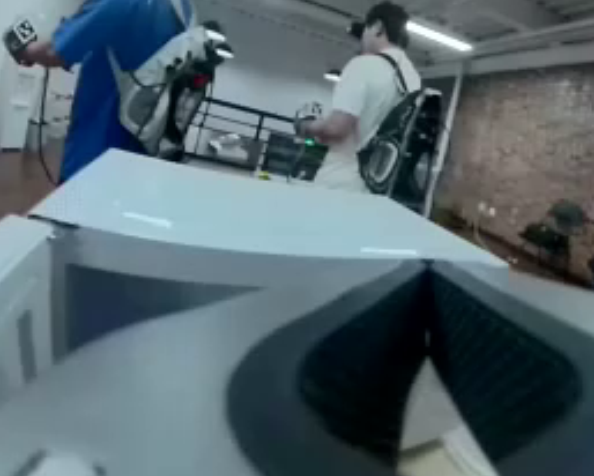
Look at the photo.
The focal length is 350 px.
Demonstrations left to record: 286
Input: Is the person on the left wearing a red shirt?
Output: No, the person on the left is wearing a blue shirt.
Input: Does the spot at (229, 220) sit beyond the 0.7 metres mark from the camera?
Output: no
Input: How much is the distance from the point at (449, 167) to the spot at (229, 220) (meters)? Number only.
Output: 4.99
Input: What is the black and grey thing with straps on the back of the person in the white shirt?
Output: It is a backpack.
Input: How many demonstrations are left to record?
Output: 286 demonstrations
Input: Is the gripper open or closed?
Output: The dark gripper fingers look closed, as they meet at their tips.
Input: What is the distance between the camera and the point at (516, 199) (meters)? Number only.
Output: 3.46
